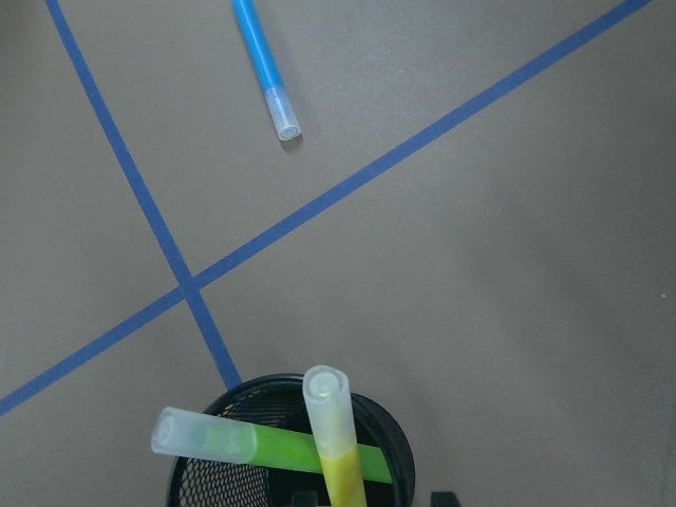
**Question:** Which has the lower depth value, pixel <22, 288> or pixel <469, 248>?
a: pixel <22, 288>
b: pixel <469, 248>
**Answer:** b

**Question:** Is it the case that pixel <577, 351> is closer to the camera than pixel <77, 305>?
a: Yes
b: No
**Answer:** a

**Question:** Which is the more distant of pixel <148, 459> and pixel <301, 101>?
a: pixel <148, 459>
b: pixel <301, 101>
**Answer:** b

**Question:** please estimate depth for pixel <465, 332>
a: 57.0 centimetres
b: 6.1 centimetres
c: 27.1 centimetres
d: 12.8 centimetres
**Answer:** c

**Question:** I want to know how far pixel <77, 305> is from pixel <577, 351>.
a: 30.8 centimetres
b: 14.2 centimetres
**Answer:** a

